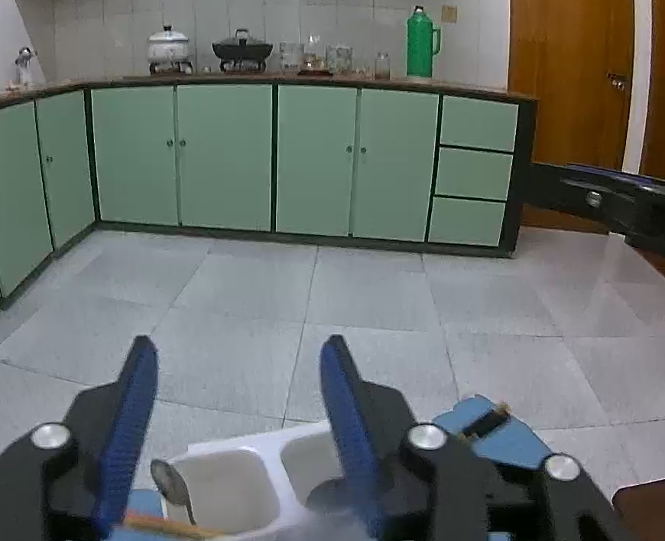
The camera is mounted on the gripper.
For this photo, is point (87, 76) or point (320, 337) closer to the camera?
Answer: That's point (320, 337).
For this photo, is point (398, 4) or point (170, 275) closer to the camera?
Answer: That's point (170, 275).
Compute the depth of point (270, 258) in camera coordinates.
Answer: 6.9 ft from the camera.
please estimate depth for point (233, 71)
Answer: Its depth is about 6.8 ft.
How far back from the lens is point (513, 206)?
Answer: The camera is 7.0 ft from point (513, 206).
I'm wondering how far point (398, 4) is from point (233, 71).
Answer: roughly 3.3 ft
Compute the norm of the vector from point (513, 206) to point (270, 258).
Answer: About 3.9 ft apart.
